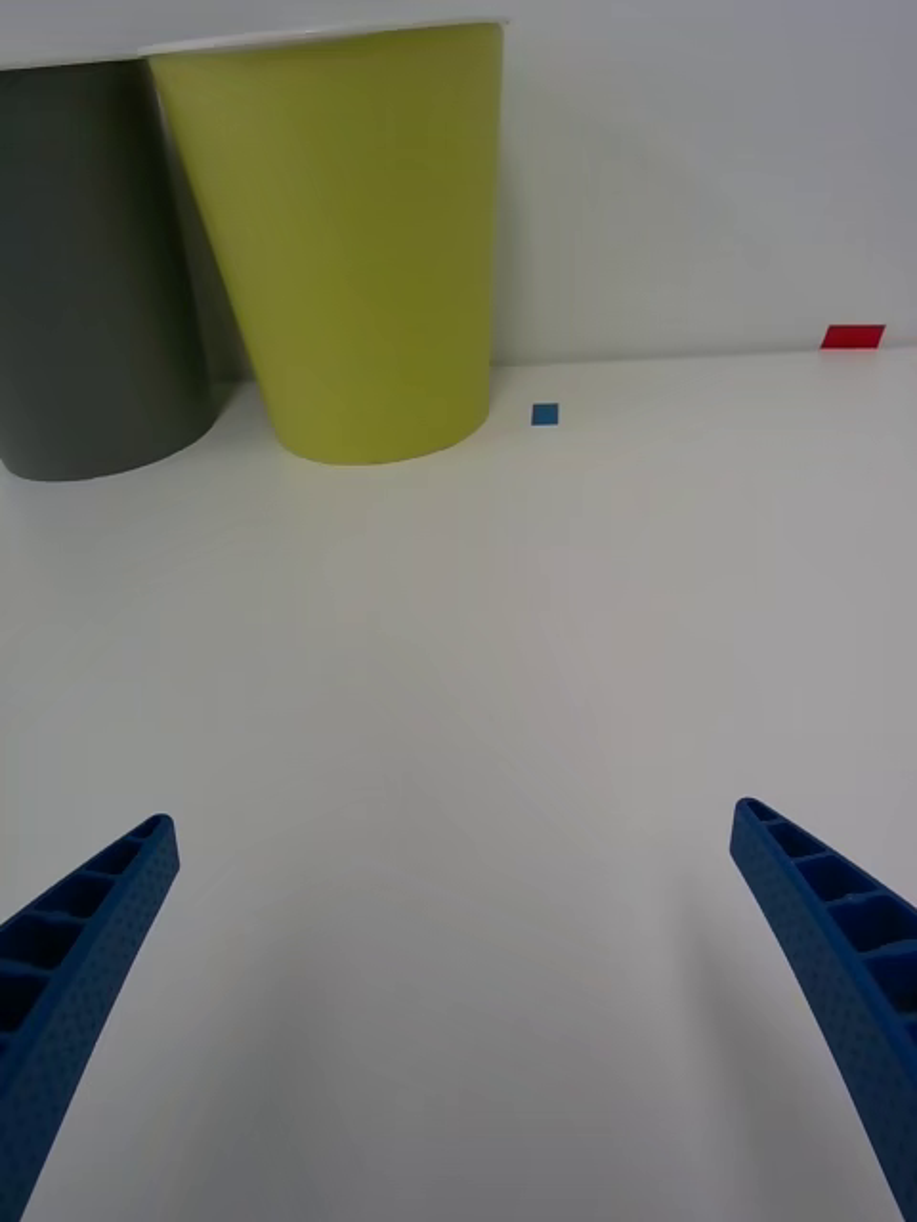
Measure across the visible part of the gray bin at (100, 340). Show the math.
Real span ~ 23.0 cm
Edges: (84, 66), (110, 472)
Span in the image = sqrt((110 - 84)**2 + (472 - 66)**2) = 407 px
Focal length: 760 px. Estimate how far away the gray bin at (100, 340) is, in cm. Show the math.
Distance = focal length * real span / span in the image = 760 * 23.0 / 407 = 42.9 cm
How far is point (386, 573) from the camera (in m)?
0.39
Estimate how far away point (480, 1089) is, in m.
0.20
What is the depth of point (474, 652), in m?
0.34
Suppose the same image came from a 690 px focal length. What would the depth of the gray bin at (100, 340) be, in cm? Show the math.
Distance = focal length * real span / span in the image = 690 * 23.0 / 407 = 39.0 cm
